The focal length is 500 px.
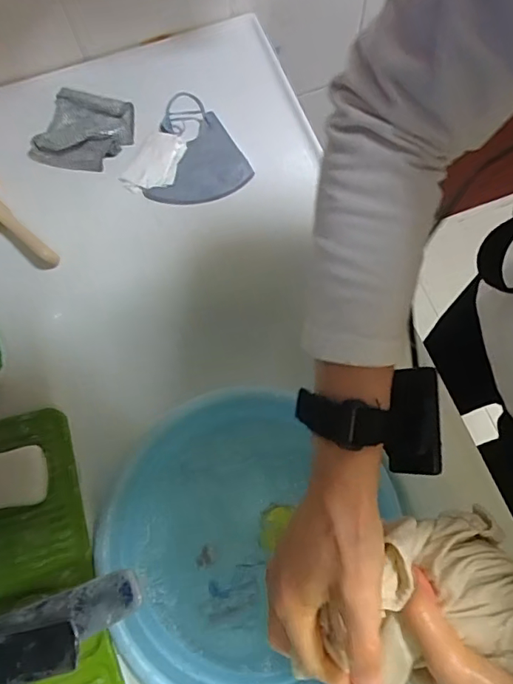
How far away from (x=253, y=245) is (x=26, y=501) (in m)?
0.375

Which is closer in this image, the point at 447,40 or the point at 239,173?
the point at 447,40

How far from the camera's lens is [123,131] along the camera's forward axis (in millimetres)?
590

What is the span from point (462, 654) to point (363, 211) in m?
0.248

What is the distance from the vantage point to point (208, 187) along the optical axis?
0.577 m

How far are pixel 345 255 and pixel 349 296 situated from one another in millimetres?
24

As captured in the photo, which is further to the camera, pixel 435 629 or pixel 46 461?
pixel 46 461

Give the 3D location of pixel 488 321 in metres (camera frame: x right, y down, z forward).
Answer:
(0.229, -0.020, 0.497)

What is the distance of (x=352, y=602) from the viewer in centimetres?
26.5

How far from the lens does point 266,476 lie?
54.6 centimetres

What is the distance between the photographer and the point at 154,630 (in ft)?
1.578

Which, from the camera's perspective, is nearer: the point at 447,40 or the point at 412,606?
the point at 447,40

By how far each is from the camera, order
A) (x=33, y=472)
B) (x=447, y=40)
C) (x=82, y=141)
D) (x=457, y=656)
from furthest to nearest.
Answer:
(x=82, y=141) → (x=33, y=472) → (x=457, y=656) → (x=447, y=40)

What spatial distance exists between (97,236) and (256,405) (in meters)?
0.264

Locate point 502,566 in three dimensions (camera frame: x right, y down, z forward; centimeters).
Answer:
(14.8, 13.5, 30.1)

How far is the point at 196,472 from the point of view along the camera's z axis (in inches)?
21.04

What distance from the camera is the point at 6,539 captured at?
457 millimetres

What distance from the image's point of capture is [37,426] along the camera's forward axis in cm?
48.7

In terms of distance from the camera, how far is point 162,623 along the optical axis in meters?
0.488

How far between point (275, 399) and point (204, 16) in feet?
1.868

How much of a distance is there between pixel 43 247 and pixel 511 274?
0.466m

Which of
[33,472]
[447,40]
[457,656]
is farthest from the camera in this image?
[33,472]

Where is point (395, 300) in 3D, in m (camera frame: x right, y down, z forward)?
(0.080, -0.024, 0.291)
